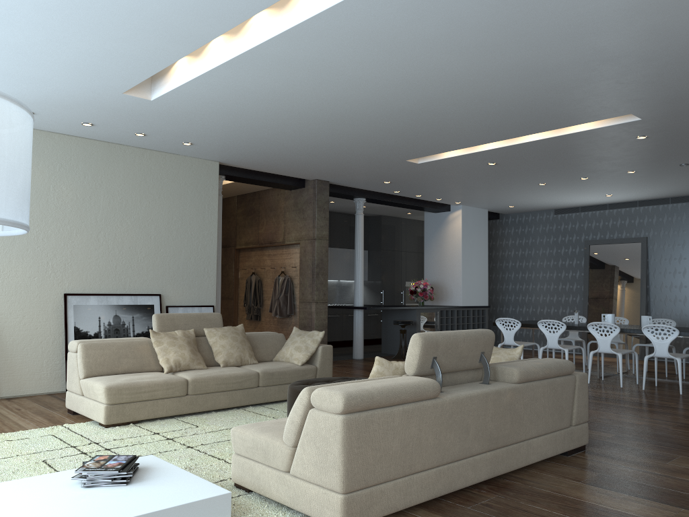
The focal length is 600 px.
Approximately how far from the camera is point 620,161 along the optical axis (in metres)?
8.11

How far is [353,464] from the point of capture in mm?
2894

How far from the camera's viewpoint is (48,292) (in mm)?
6803

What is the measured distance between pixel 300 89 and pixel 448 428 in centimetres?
332

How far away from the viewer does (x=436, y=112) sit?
598 centimetres

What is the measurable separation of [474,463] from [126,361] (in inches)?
141

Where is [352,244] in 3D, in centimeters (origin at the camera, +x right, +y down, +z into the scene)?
(18, -33, 1375)

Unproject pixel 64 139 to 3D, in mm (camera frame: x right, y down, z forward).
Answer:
(-3270, -1389, 6980)

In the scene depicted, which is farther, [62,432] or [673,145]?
[673,145]

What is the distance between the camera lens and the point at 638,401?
21.9ft

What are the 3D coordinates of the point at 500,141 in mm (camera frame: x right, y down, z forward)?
(1936, -1445, 7385)

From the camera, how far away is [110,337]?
23.5 feet

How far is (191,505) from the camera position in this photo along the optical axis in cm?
282

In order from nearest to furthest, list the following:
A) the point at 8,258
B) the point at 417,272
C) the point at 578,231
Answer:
the point at 8,258 → the point at 578,231 → the point at 417,272

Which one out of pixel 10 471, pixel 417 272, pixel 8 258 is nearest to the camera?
pixel 10 471

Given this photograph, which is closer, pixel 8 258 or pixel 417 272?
pixel 8 258

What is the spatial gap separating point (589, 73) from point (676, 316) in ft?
24.9

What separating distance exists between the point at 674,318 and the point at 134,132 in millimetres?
9618

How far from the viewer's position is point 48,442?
4511mm

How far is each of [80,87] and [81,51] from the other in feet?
2.88

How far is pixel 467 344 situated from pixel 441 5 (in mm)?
2155

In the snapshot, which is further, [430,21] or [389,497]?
[430,21]

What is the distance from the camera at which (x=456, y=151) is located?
25.8 ft
